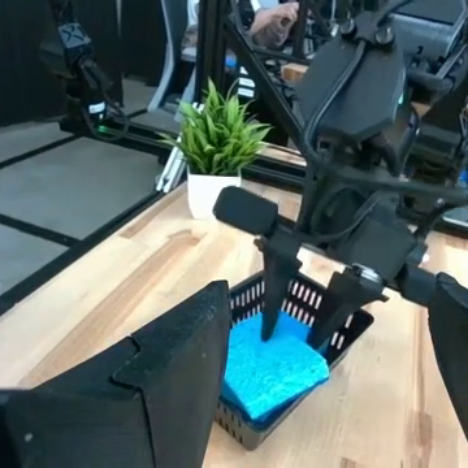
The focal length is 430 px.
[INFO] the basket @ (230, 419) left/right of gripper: left
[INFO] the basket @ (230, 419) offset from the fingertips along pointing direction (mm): 132
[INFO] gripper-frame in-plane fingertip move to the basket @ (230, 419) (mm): left by 56 and down by 169
